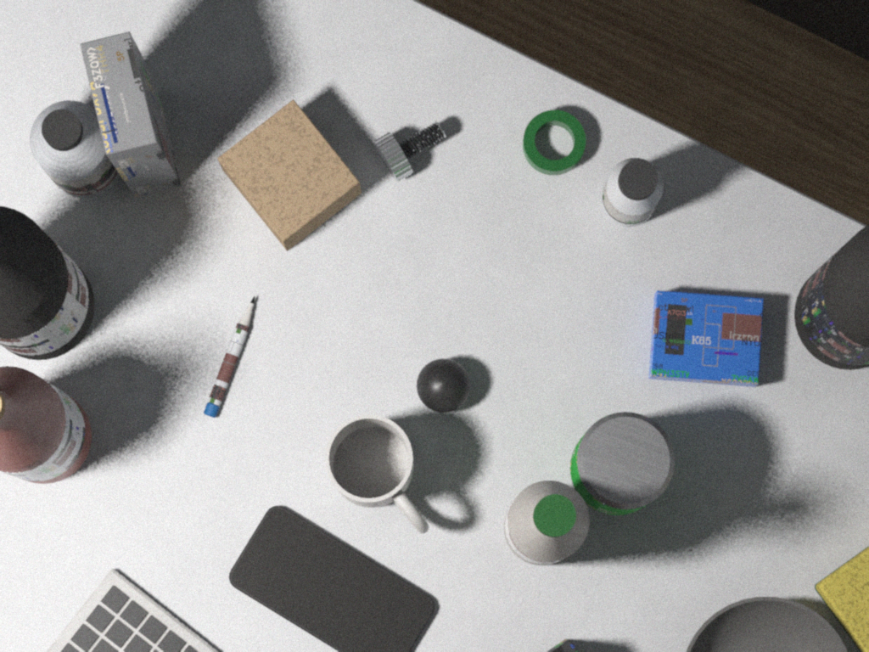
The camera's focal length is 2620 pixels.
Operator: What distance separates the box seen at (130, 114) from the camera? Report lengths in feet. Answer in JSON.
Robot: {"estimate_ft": 6.3}
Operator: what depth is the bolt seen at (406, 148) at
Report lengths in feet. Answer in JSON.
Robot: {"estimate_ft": 6.9}
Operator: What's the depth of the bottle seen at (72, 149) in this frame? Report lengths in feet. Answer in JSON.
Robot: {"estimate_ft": 6.6}
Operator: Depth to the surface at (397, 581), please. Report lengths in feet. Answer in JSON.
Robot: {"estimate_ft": 6.8}
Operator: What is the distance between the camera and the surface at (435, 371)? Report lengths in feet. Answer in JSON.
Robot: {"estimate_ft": 6.8}
